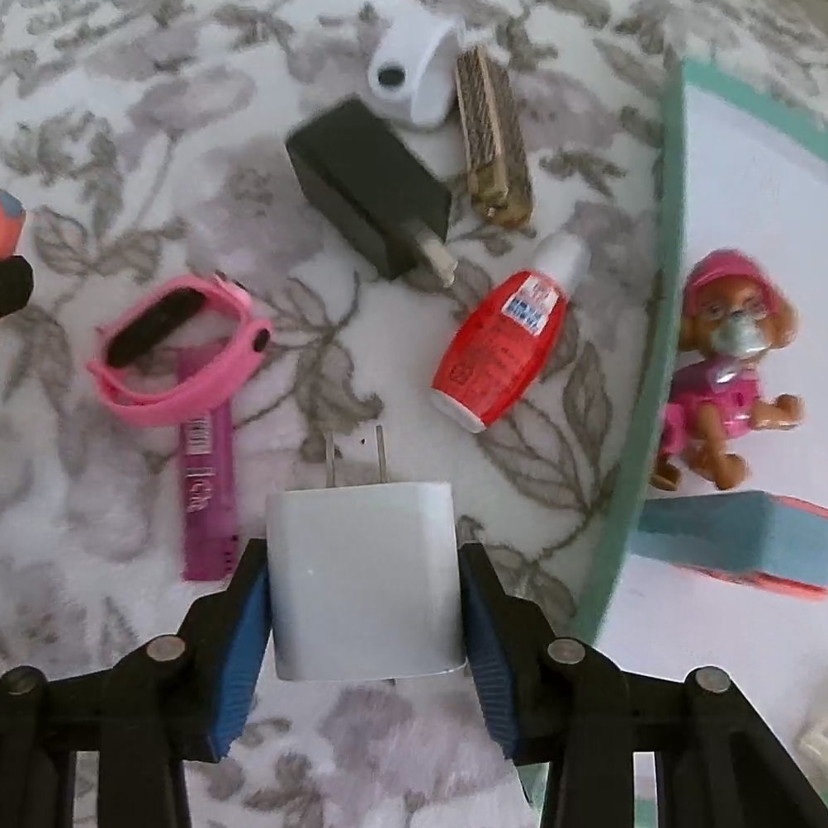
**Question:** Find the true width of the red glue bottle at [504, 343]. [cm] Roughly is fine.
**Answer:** about 3 cm

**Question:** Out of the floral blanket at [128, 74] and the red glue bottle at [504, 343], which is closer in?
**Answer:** the red glue bottle

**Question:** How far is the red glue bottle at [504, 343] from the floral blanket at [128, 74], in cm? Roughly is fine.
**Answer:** about 25 cm

